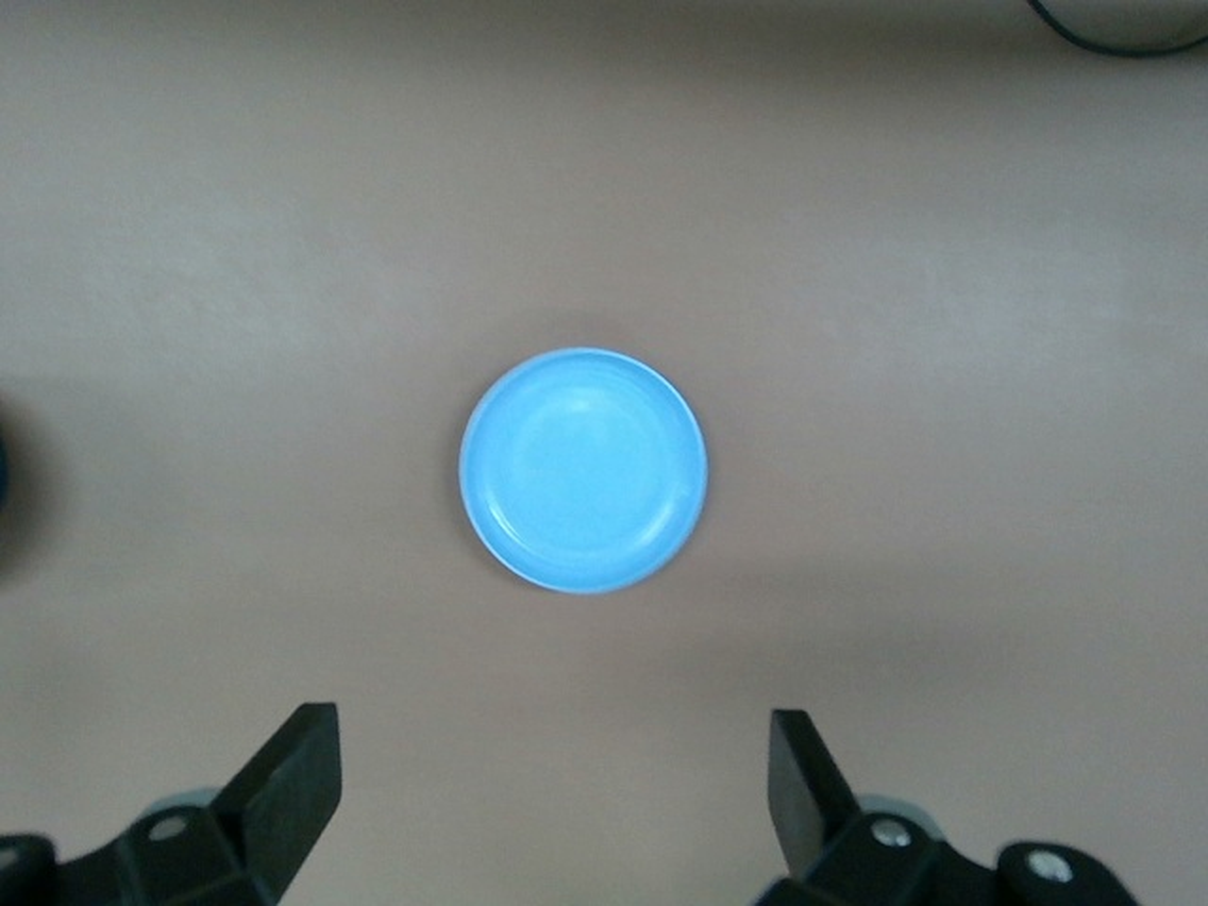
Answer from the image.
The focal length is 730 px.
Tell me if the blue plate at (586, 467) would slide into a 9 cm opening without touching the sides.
No

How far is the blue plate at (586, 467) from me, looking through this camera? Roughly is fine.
0.60 m

